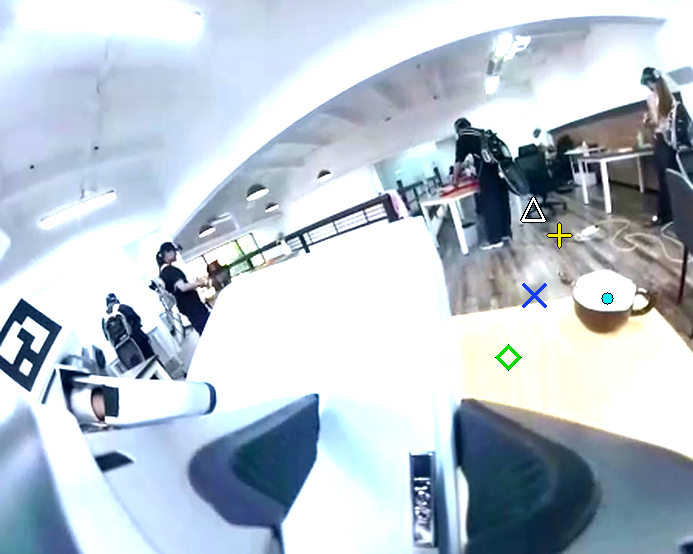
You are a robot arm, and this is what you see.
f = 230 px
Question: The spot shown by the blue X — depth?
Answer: The spot shown by the blue X lies at roughly 4.5 ft from the camera.

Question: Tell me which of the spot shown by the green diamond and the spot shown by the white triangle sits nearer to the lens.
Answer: Depth-wise, of the spot shown by the green diamond and the spot shown by the white triangle, the nearer is the spot shown by the green diamond.

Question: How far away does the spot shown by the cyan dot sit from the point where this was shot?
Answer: The spot shown by the cyan dot lies at roughly 0.7 ft from the camera.

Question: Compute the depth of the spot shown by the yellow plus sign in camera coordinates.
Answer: From where the picture was taken, the spot shown by the yellow plus sign is about 6.4 ft away.

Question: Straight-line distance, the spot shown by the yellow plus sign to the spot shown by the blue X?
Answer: From the spot shown by the yellow plus sign to the spot shown by the blue X it is 4.4 ft.

